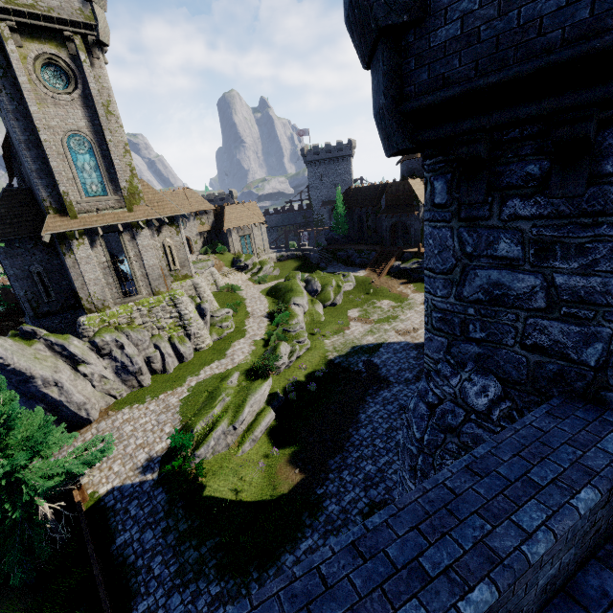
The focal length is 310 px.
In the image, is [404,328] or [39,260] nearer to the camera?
[39,260]

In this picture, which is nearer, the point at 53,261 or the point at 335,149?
the point at 53,261

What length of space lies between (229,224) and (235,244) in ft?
10.1

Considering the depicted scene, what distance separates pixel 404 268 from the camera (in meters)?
40.2

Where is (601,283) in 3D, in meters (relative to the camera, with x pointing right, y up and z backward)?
(3.44, 0.27, -3.58)

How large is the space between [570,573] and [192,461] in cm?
1553

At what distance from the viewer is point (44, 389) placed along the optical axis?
17672mm

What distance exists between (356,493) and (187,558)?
300 inches

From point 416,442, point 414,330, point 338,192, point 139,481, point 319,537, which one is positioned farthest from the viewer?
point 338,192

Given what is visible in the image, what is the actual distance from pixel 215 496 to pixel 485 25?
57.2 feet

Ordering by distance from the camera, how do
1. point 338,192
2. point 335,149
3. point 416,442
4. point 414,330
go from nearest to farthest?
point 416,442
point 414,330
point 338,192
point 335,149

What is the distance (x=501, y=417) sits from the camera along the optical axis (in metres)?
4.80

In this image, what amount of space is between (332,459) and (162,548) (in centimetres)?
854

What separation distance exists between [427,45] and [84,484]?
20.9 metres

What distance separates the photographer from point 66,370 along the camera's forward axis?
18969 millimetres

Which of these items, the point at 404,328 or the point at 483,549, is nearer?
the point at 483,549

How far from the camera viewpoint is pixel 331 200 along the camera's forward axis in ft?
229

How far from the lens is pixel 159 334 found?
77.5ft

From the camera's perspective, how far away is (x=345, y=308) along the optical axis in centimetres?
3588

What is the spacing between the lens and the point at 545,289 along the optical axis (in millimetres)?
4000

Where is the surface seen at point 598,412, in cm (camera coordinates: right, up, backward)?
(367, -133, -386)

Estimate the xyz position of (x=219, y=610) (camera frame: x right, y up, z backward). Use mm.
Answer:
(-3111, -10914, -11000)

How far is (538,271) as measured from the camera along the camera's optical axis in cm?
399
